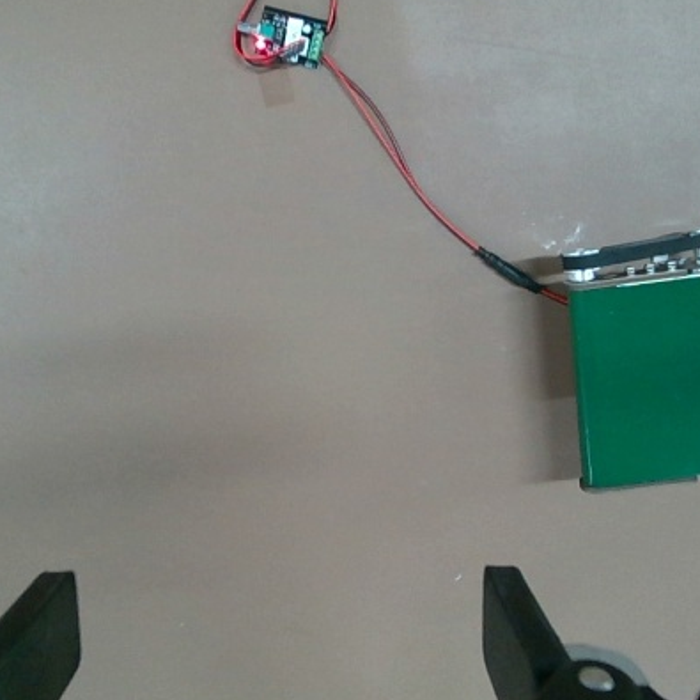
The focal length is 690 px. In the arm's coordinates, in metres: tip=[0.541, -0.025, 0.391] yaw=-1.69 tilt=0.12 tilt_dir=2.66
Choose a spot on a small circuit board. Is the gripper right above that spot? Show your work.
Small circuit board: pixel (293, 32)
Where the gripper would land: (335, 304)
Gap right in the picture ≈ -0.028 m
Gap up in the picture ≈ 0.206 m
Picture right, in the arm's axes = (cos(yaw), sin(yaw)) = (cos(-1.69), sin(-1.69)) = (-0.119, -0.993)
Picture up, in the arm's axes = (-sin(yaw), cos(yaw)) = (0.993, -0.119)
Move = gap right × picture right + gap up × picture up = -0.028 × (-0.119, -0.993) + 0.206 × (0.993, -0.119) = (0.208, 0.003) m
Target = tip + move = (0.541, -0.025) + (0.208, 0.003) = (0.749, -0.022) m
Length of the move = √(0.208² + 0.003²) = 0.208 m
Lined up (within 0.02 m)? 0.208 ≥ 0.02, so no
